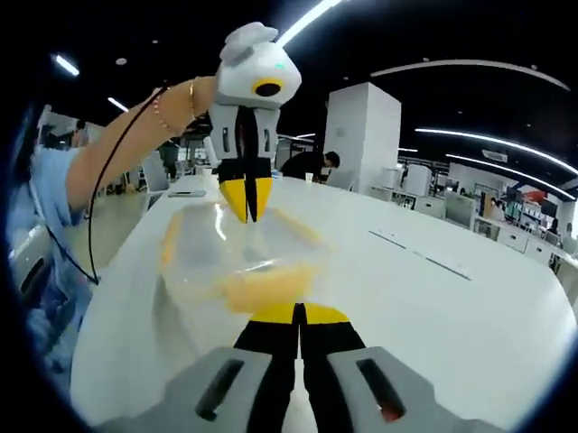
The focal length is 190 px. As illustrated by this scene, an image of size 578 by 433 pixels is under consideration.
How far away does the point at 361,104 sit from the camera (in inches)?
103.13

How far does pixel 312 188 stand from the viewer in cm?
127.0

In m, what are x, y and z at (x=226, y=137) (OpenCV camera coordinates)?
(-0.075, -0.084, 0.172)

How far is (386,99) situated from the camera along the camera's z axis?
270.4 cm

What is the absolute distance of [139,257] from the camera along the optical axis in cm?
22.0

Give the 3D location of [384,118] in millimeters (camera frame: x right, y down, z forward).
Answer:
(1490, -1788, 2795)

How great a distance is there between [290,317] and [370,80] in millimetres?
3786

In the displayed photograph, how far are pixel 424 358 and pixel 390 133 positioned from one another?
3.658 metres

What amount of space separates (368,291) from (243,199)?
0.646 ft

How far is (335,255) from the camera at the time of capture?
13.16 inches

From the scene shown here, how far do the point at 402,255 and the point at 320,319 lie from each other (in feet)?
1.103

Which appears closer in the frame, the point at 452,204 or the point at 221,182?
the point at 221,182

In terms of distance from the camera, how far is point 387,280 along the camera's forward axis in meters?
0.263

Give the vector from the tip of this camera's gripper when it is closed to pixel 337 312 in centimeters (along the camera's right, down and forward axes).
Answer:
(0.9, -0.4, -3.3)

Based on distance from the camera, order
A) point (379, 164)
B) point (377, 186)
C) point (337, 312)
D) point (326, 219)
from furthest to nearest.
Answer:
point (379, 164)
point (377, 186)
point (326, 219)
point (337, 312)

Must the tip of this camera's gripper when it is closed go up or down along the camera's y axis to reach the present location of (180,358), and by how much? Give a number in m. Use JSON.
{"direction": "down", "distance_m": 0.059}

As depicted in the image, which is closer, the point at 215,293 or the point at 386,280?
the point at 215,293

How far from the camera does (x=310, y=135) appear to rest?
4.934 meters

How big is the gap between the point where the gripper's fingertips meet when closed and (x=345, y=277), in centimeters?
15.1

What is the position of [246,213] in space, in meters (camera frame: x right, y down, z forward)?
(-0.058, -0.007, 0.199)

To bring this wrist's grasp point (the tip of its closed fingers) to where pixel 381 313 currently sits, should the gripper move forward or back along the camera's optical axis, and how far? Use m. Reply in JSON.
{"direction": "forward", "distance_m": 0.062}

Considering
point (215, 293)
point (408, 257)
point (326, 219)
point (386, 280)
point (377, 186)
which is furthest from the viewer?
point (377, 186)

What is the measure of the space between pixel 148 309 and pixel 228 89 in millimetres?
234

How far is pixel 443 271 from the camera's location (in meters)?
0.288

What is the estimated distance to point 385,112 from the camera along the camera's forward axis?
2.773m

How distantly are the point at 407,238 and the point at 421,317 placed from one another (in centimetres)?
32.9
